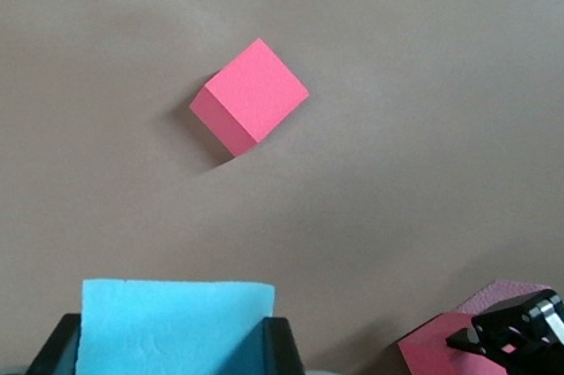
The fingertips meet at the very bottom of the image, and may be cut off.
forward gripper travel left to the pink block at (x=255, y=92):
9.4 inches
the pink block at (x=255, y=92) side relative to gripper (left/right):
right
required vertical gripper shift to the pink block at (x=255, y=92), wrist frame:
up: 3.7 inches
